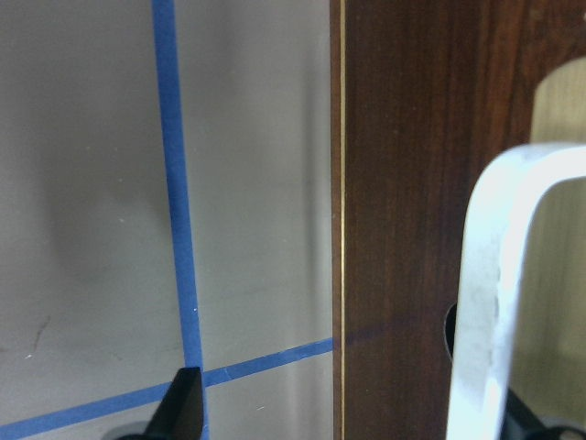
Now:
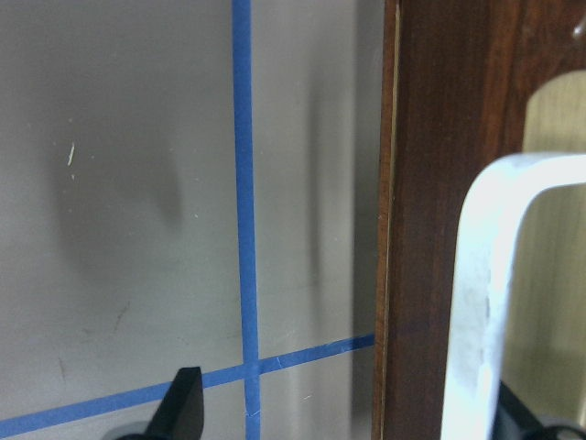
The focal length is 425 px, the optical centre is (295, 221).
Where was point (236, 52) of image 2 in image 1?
[159, 38]
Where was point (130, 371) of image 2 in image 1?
[55, 391]
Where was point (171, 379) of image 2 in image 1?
[104, 396]
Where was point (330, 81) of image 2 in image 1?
[270, 68]
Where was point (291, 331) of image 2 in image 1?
[239, 340]
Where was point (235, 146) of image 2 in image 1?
[164, 142]
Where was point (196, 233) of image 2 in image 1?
[123, 239]
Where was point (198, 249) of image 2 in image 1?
[126, 257]
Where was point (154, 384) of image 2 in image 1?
[84, 403]
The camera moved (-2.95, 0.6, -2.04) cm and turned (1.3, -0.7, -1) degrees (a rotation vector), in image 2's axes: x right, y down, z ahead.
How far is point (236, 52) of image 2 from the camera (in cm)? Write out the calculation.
Match in image 1: (159, 38)
Lens distortion: small
With the camera's turn undone = (159, 38) rotated by (-1.3, 0.7, 1) degrees = (169, 48)
Parallax in x = 169 - 236 = -67 px
Pixels from centre = 169 - 295 = -126 px
Depth = (focal length * move right - pixels from centre * move ahead) / parallax = (425 * (-2.95) - (-126) * (-2.04)) / (-67) = (-1253.75 - 257.04) / (-67) = -1510.79 / (-67) = 22.5 cm
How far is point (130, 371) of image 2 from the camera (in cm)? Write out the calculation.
Match in image 1: (55, 391)
Lens distortion: small
With the camera's turn undone = (55, 391) rotated by (-1.3, 0.7, 1) degrees = (57, 397)
Parallax in x = 57 - 130 = -73 px
Pixels from centre = 57 - 295 = -238 px
Depth = (focal length * move right - pixels from centre * move ahead) / parallax = (425 * (-2.95) - (-238) * (-2.04)) / (-73) = (-1253.75 - 485.52) / (-73) = -1739.27 / (-73) = 23.8 cm
